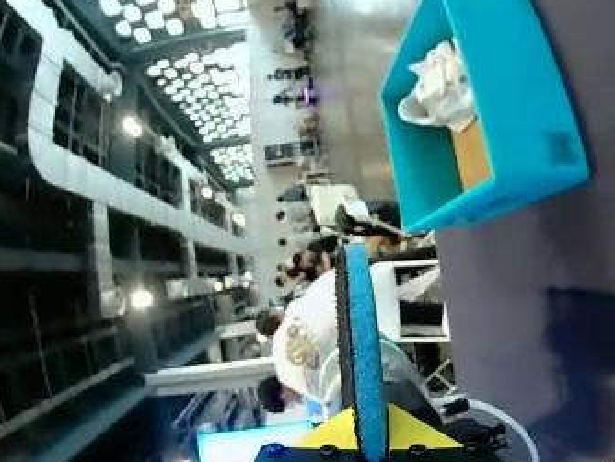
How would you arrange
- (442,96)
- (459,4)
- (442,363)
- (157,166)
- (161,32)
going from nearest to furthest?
(459,4) < (442,96) < (442,363) < (161,32) < (157,166)

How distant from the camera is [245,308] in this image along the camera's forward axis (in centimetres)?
803.0

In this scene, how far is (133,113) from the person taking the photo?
7.125 m

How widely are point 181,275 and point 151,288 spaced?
89.7 cm

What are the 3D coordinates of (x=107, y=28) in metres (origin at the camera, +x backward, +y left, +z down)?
(-6.184, 4.101, -3.998)

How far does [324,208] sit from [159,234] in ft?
19.885

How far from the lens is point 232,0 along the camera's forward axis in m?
6.460

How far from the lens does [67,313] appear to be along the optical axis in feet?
17.374

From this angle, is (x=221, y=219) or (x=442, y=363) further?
(x=221, y=219)

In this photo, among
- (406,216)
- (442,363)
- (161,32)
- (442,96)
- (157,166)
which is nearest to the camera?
(442,96)

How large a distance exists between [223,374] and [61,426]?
126.31 inches

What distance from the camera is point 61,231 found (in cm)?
540.5

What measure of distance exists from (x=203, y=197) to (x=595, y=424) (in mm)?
8358

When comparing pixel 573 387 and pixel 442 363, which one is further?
pixel 442 363

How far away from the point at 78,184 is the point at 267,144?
149.75 inches

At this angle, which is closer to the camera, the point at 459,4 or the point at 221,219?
the point at 459,4

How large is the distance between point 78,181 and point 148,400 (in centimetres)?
414.1

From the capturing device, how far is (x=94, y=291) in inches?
239.53

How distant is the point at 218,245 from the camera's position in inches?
321.58

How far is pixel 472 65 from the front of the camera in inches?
14.79

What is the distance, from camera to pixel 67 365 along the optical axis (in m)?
5.035

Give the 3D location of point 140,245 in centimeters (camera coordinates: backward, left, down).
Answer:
(-736.9, 340.3, 23.5)

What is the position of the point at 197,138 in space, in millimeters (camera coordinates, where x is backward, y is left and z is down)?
(-8220, 2465, -2040)
